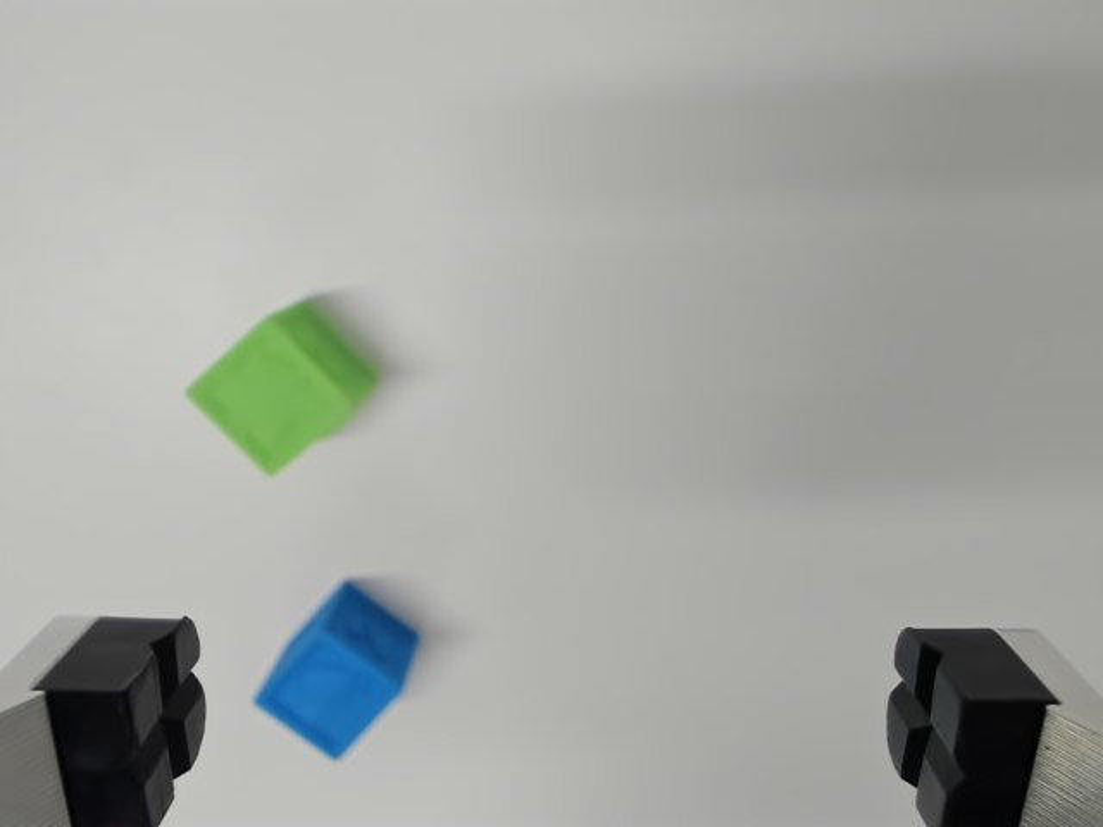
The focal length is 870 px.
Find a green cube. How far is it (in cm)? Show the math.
Location: (283, 388)
Opposite edges: (231, 438), (349, 330)
Apparent span = sqrt((349 - 231)^2 + (438 - 330)^2) = 160 px
Physical span: about 8.0 cm
Distance = focal length * physical span / apparent span = 870 * 8.0 / 160 = 43.5 cm
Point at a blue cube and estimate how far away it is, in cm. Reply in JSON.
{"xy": [336, 669], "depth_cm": 43.3}
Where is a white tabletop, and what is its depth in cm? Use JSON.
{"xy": [743, 343], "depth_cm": 44.1}
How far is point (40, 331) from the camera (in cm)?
44.3
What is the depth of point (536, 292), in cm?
43.4
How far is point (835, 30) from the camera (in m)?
0.402
